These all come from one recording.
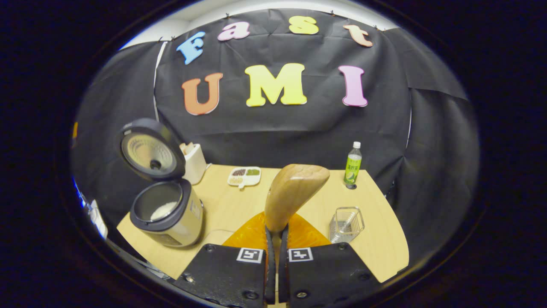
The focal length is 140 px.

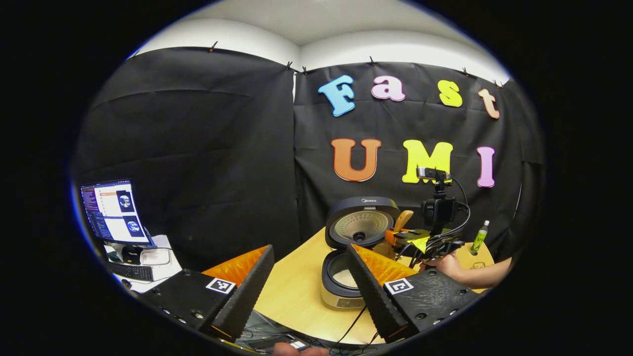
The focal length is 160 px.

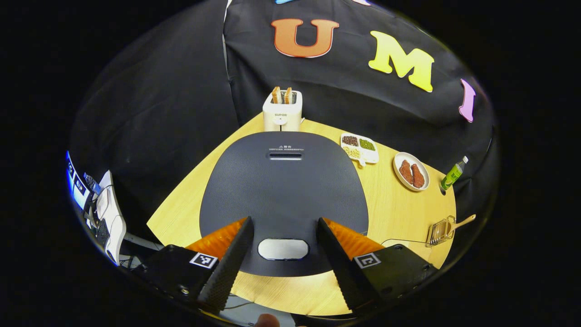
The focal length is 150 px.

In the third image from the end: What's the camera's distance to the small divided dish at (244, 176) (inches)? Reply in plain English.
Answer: Around 25.8 inches.
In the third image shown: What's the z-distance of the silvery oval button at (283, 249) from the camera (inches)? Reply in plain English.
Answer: It's about 5.0 inches away.
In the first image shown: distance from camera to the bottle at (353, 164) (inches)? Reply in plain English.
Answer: Looks like 19.5 inches.
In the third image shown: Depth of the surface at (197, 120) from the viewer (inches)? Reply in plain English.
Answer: Somewhere near 25.9 inches.
